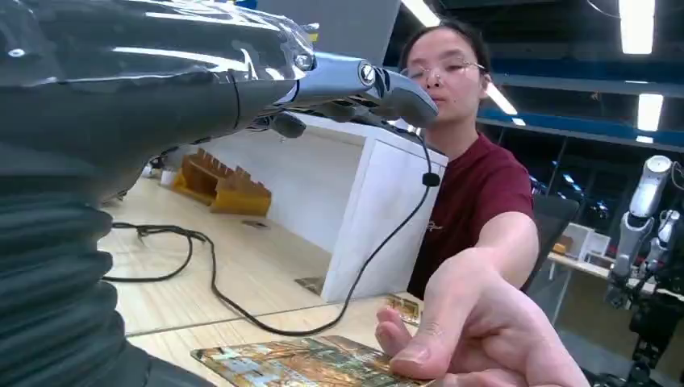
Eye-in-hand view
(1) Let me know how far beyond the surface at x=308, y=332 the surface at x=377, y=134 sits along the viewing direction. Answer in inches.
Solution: 2.8 in.
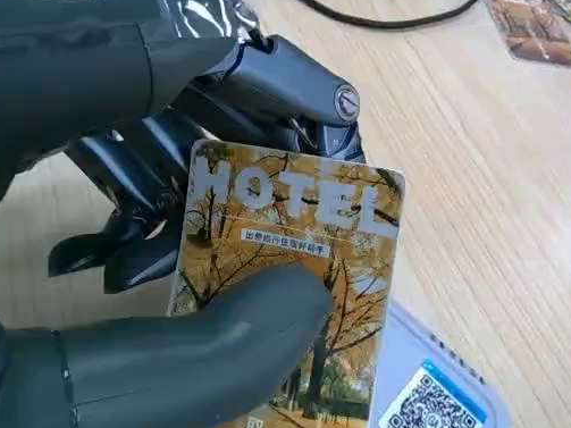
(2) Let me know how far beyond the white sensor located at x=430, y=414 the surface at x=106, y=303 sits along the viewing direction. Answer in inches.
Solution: 1.6 in.
